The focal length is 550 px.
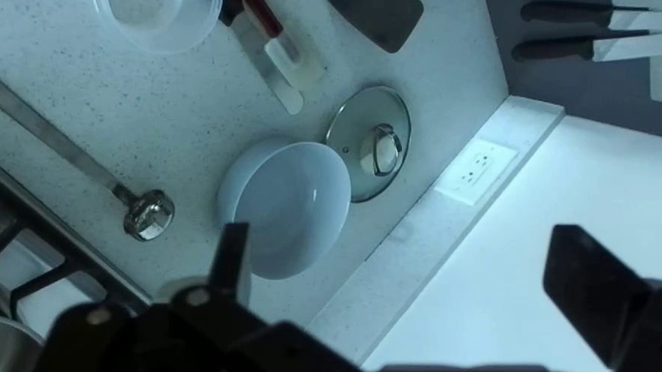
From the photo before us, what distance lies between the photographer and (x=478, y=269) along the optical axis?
0.827m

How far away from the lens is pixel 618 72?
2.661 feet

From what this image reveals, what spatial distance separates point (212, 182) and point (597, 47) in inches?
22.26

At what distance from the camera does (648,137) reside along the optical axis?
86.2 cm

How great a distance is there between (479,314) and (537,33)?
42.8 cm

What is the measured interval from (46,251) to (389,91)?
1.613 feet

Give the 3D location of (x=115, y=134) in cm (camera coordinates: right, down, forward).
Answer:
(-21.8, -5.2, 54.3)

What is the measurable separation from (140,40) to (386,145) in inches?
15.27

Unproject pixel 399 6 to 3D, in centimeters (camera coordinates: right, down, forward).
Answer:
(8.2, -21.8, 67.2)

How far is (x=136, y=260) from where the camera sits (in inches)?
23.86

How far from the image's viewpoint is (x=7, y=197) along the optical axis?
460 millimetres

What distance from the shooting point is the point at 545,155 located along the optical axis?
0.915 metres

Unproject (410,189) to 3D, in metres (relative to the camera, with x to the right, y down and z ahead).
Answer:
(0.129, 0.005, 0.911)

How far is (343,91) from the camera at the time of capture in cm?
73.5

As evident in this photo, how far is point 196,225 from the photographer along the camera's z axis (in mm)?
646

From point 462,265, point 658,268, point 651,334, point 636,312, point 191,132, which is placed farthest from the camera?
point 462,265

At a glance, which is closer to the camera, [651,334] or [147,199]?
[651,334]

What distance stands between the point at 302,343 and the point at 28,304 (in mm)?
533

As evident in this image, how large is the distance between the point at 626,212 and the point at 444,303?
280mm

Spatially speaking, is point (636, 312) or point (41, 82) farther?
point (41, 82)

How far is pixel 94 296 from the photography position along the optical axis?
0.564 metres

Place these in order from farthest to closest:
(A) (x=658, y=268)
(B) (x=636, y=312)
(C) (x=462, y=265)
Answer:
1. (C) (x=462, y=265)
2. (A) (x=658, y=268)
3. (B) (x=636, y=312)

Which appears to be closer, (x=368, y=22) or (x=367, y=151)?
(x=368, y=22)
